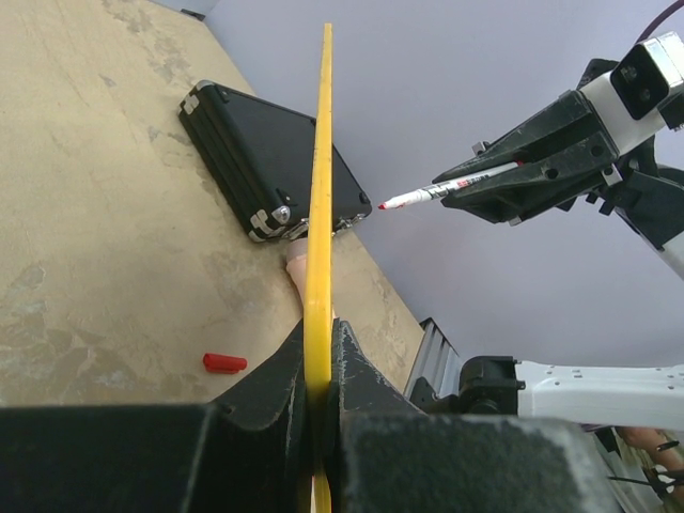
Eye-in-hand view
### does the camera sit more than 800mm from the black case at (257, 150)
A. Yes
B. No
B

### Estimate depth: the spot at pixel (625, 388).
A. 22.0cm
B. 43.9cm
B

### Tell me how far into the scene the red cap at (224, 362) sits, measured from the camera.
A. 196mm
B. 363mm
B

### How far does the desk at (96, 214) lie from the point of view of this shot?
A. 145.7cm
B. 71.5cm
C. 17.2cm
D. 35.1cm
D

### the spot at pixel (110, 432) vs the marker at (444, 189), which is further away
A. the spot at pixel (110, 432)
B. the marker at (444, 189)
B

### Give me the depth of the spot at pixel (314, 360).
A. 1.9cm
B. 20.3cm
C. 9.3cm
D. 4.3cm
C

